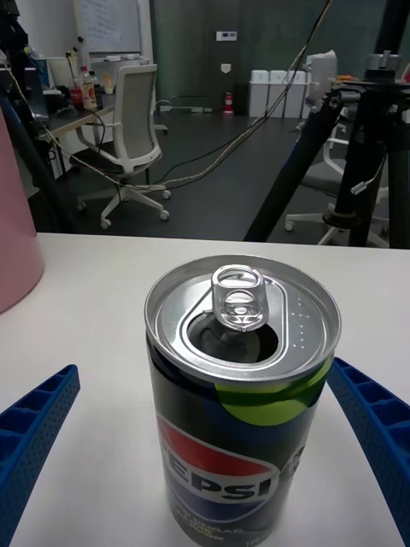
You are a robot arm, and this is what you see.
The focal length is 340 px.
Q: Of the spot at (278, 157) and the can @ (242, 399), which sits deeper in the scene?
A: That's the spot at (278, 157).
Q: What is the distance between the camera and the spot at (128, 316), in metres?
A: 0.243 metres from the camera.
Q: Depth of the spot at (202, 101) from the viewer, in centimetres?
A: Around 618.8 centimetres.
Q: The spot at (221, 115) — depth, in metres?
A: The camera is 6.024 metres from the spot at (221, 115).
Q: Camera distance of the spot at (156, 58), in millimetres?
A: 5922 millimetres or so.
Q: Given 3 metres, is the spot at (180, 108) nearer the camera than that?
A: No
